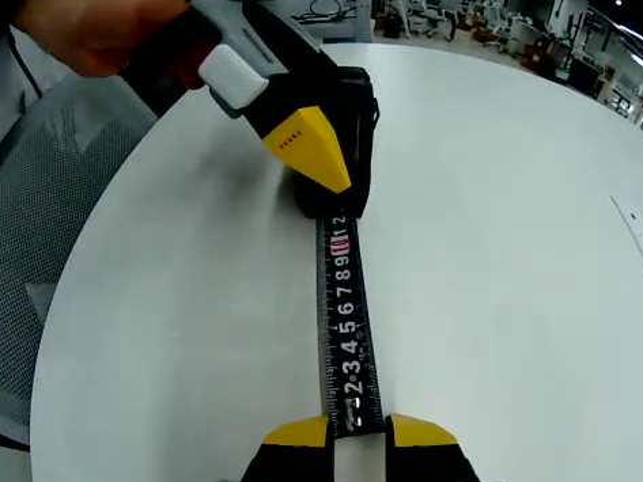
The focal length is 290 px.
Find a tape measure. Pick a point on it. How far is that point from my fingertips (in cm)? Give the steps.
Where the fingertips would meet: pixel (372, 412), depth: about 12.5 cm
Tape measure: pixel (351, 390), depth: about 12.1 cm
Ahead = object depth - fingertip depth = 12.1 - 12.5 = -0.4 cm
Right of the fingertips: about -1.0 cm
Down from the fingertips: about -1.3 cm
Straight-line distance = sqrt(ahead^2 + right^2 + down^2) = sqrt((-0.4)^2 + (-1.0)^2 + (-1.3)^2) = 1.7 cm
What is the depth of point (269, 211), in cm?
18.9
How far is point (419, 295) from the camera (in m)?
0.16
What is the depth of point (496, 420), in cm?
12.7
